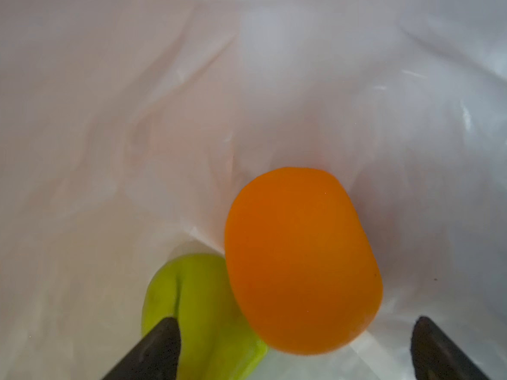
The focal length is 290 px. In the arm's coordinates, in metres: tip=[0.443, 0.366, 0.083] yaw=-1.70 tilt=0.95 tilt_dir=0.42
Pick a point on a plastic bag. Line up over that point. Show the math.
Plastic bag: at (483, 64)
Going straight down, the gripper lands at: (370, 305)
Error right in the picture: about 0.067 m
Error up in the picture: about 0.107 m
Picture right, in the arm's axes = (cos(yaw), sin(yaw)) = (cos(-1.70), sin(-1.70)) = (-0.129, -0.992)
Picture up, in the arm's axes = (-sin(yaw), cos(yaw)) = (0.992, -0.129)
Move = error right * picture right + error up * picture up = 0.067 * (-0.129, -0.992) + 0.107 * (0.992, -0.129) = (0.098, -0.080) m
New position = tip + move = (0.443, 0.366) + (0.098, -0.080) = (0.541, 0.286) m
Length of the move = sqrt(0.098^2 + (-0.080)^2) = 0.127 m
Lined up already (within 0.02 m)? 0.127 >= 0.02, so no
